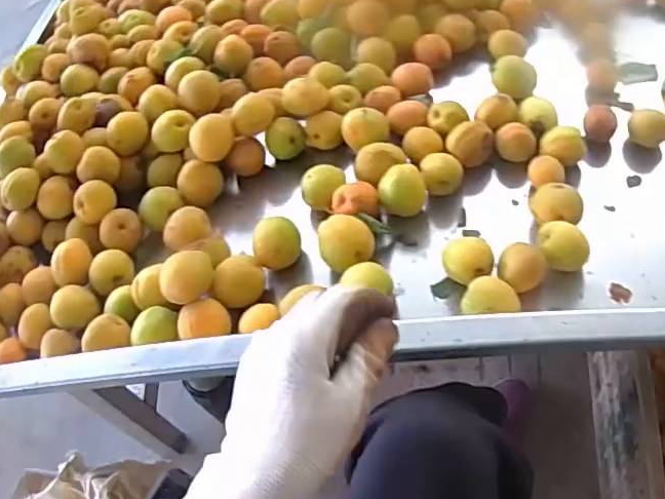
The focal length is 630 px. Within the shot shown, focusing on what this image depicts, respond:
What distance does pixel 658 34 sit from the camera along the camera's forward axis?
68.9 cm

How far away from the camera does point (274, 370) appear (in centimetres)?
30.9

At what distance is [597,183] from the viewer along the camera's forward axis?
56.7 cm

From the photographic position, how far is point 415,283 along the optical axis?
1.744 ft

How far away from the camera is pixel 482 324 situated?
0.431 metres

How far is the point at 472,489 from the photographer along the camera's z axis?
15.28 inches

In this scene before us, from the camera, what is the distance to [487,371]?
2.892 ft

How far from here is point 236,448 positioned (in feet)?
1.016
